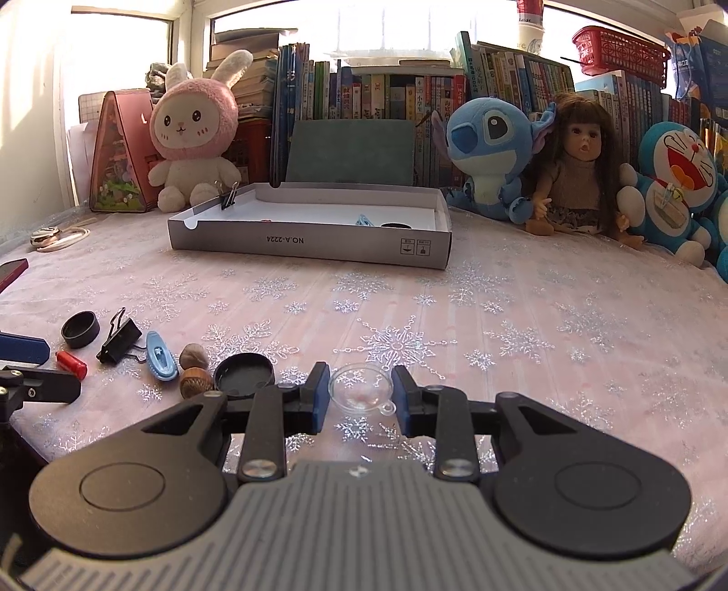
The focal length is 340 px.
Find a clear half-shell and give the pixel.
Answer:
(361,387)

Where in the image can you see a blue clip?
(364, 221)

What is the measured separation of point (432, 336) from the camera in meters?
0.213

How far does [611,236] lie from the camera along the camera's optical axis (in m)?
0.418

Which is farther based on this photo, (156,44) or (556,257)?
(156,44)

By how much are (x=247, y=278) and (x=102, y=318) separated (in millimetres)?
134

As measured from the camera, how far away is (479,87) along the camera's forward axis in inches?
20.30

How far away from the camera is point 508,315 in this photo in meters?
0.238

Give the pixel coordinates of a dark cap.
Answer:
(394, 225)

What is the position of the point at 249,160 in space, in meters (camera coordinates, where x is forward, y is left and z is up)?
(0.594, 0.213, 0.247)

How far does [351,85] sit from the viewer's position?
54.4cm

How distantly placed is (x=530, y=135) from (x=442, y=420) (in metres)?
0.458

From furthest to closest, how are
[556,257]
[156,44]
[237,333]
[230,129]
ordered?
[156,44], [230,129], [556,257], [237,333]

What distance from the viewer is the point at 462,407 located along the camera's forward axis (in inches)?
3.28

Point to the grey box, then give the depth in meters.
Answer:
(309, 243), 0.309 meters

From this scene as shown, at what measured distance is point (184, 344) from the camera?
0.199m

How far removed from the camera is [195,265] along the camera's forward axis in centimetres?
30.5

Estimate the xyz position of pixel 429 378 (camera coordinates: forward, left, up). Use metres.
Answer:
(0.180, -0.038, -0.049)

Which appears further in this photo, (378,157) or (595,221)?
(378,157)

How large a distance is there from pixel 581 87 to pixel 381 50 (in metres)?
0.502

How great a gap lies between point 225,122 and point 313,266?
13.96 inches
